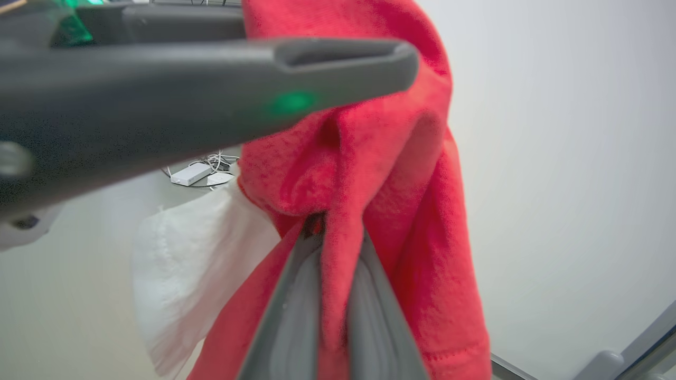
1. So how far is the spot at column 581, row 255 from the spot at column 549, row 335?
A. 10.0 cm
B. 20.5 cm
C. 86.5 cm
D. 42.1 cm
B
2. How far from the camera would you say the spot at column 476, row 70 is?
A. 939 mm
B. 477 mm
B
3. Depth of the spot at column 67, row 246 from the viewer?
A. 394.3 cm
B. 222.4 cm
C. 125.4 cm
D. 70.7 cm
D
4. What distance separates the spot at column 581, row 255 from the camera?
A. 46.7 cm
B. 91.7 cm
A
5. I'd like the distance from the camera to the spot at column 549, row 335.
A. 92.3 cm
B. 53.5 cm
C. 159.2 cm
B
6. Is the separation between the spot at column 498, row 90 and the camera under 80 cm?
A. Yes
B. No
A
